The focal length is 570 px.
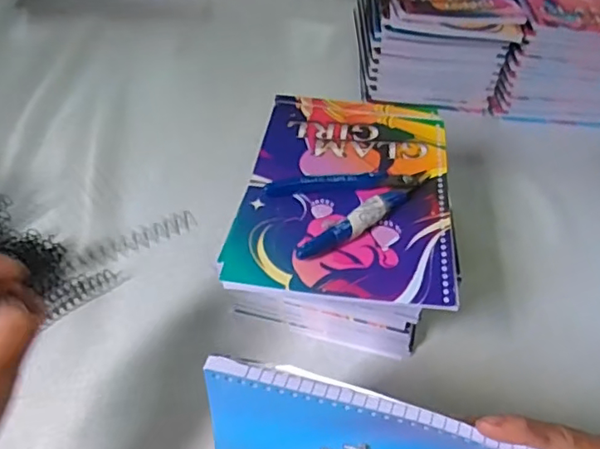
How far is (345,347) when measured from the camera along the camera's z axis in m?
0.45

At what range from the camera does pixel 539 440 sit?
242 mm

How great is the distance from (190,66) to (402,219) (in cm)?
46.2

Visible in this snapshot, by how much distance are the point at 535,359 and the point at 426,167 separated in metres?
0.18

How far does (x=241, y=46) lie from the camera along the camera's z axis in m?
0.78

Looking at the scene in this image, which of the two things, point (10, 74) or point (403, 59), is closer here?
point (403, 59)

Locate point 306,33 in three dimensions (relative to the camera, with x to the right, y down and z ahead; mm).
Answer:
(11, -268, 797)

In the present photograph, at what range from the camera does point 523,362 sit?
439mm

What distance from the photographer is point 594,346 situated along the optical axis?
1.459 feet

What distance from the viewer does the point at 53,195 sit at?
564 millimetres

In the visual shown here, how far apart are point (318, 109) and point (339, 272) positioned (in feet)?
0.59

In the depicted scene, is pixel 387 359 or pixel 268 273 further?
pixel 387 359

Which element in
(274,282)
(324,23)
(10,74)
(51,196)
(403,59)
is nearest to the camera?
(274,282)

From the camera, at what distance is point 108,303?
47.3 centimetres

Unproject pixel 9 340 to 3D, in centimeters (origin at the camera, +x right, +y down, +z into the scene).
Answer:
(-13.6, 5.4, 28.4)

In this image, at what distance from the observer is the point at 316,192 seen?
0.41m

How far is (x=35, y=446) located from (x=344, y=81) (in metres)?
0.53

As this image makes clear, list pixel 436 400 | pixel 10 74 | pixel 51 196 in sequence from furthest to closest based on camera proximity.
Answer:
pixel 10 74 > pixel 51 196 > pixel 436 400

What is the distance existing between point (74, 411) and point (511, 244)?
0.40 m

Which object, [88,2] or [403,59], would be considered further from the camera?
[88,2]

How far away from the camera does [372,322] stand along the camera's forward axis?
1.403ft

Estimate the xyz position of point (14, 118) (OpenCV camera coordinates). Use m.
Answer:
(-0.305, -0.115, 0.648)

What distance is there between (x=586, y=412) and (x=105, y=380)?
353 millimetres
